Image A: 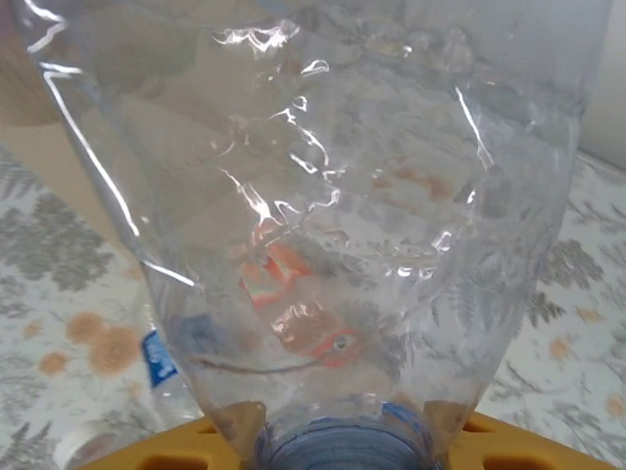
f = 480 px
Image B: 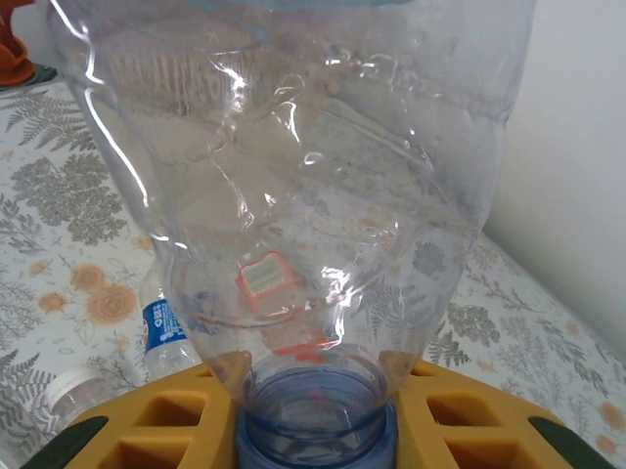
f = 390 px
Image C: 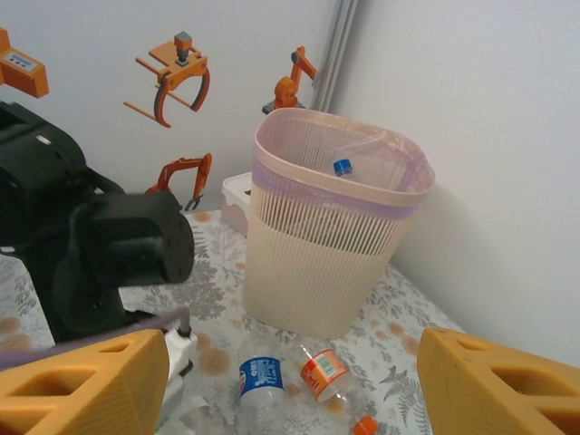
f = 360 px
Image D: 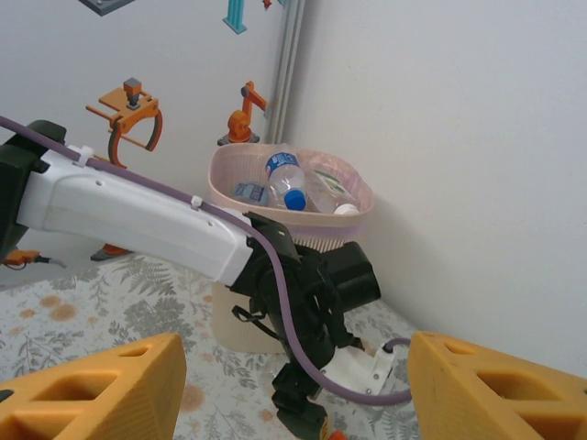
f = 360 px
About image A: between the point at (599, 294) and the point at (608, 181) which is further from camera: the point at (608, 181)
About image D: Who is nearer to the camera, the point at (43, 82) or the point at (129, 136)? the point at (43, 82)
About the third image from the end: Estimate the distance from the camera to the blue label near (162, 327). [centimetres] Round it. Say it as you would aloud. thirty-four centimetres
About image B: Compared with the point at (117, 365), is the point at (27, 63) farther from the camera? yep
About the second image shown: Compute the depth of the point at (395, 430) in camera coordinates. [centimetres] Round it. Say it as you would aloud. seven centimetres
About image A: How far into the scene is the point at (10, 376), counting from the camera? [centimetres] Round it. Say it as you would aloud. forty-three centimetres
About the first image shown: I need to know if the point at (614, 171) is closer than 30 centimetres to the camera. nope
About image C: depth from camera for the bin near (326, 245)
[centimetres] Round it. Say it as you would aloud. forty-nine centimetres
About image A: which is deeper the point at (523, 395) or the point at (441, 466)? the point at (523, 395)
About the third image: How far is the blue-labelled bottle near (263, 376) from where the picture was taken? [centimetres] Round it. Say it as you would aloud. forty-five centimetres
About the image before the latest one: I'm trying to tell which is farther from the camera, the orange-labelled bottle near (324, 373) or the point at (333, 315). the point at (333, 315)
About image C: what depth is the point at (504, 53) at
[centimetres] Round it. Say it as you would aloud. sixty centimetres
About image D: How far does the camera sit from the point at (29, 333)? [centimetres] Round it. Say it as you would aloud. fifty-eight centimetres
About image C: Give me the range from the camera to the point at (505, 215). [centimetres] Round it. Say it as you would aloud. sixty-three centimetres
